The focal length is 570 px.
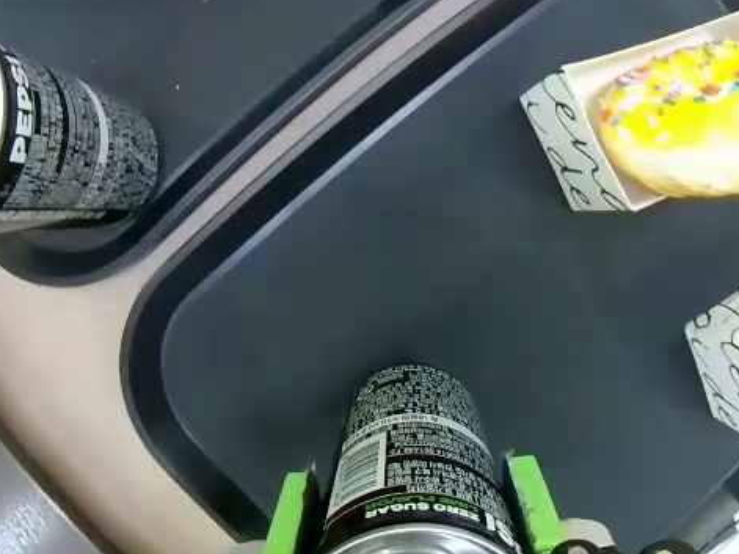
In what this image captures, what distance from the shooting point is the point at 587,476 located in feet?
0.779

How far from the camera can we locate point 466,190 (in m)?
0.222

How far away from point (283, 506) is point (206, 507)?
0.122 meters

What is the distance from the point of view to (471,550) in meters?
0.100

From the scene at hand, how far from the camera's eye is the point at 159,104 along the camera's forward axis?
0.215 meters

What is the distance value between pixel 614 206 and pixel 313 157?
114mm

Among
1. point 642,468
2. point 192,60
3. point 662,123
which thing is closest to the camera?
point 662,123

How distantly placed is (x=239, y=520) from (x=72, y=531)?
90 millimetres

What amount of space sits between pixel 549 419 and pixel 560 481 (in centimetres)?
3.2

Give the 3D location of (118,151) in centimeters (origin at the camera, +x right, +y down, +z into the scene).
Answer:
(-8.3, -4.3, 17.4)

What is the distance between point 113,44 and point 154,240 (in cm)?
8.7

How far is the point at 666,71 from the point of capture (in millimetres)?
167

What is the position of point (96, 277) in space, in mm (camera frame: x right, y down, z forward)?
(-115, -2, 222)

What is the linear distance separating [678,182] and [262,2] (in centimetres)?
16.9

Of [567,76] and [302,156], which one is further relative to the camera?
[302,156]

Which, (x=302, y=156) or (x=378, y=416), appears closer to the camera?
(x=378, y=416)

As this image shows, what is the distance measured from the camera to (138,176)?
198 mm

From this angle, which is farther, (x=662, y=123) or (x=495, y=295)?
(x=495, y=295)

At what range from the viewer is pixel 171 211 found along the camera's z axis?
22.0 centimetres

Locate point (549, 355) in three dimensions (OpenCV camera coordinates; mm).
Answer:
(76, 32, 231)

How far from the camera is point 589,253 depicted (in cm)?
22.6

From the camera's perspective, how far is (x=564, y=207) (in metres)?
0.224

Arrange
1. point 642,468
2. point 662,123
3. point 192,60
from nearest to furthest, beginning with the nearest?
point 662,123 < point 192,60 < point 642,468
